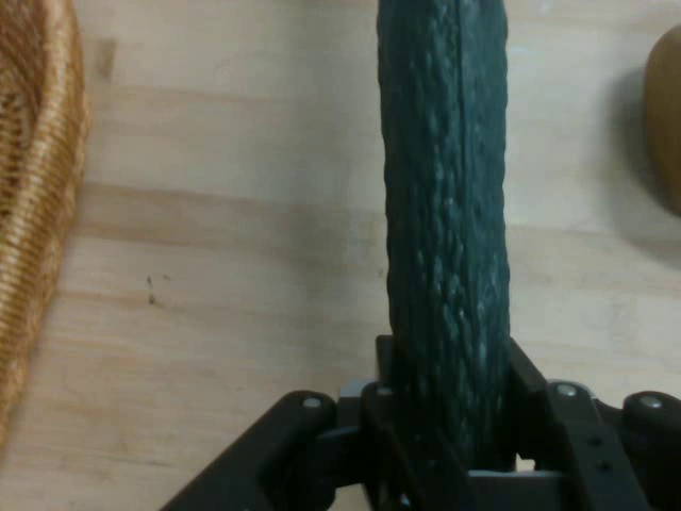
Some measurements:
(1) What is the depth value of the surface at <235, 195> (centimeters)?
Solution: 26.7 centimeters
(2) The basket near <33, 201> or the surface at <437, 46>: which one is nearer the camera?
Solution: the surface at <437, 46>
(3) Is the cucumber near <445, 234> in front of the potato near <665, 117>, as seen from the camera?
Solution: yes
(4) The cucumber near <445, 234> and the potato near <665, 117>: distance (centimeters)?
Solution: 14.6 centimeters
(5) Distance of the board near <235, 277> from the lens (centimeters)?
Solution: 25.9 centimeters
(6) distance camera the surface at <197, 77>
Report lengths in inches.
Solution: 11.0 inches
